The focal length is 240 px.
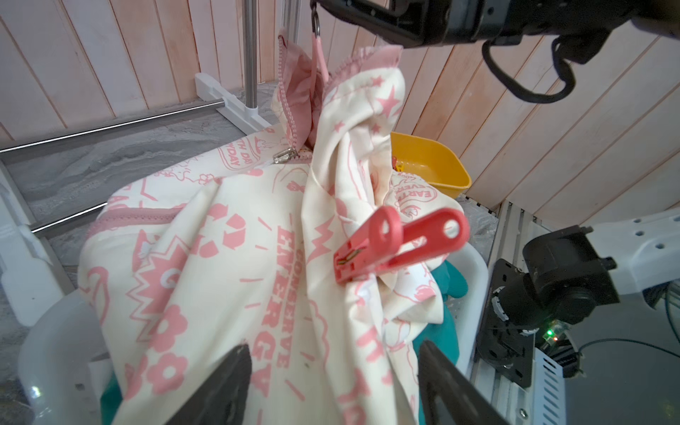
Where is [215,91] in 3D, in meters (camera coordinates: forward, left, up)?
(0.513, 0.255, 0.254)

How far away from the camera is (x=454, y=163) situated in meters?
0.530

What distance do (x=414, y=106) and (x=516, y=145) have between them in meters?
0.247

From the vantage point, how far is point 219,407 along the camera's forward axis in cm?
6.9

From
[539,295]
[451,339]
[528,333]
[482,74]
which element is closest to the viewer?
[451,339]

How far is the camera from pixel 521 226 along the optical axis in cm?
53.3

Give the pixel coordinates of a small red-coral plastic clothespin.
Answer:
[398, 243]

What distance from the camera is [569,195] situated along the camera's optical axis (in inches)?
20.43

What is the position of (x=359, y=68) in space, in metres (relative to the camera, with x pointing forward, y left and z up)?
(0.121, -0.013, 0.071)

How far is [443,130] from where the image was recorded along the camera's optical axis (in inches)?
23.87

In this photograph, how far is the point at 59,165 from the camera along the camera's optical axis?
35.9 cm

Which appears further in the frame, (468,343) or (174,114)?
(174,114)

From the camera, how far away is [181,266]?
12.2 centimetres

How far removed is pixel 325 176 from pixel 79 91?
57.7 centimetres

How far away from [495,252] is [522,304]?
150mm

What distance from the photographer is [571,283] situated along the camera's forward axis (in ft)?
0.880

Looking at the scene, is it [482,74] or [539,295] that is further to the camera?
[482,74]

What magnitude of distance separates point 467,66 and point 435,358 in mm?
621

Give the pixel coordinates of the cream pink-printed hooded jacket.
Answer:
(228, 279)
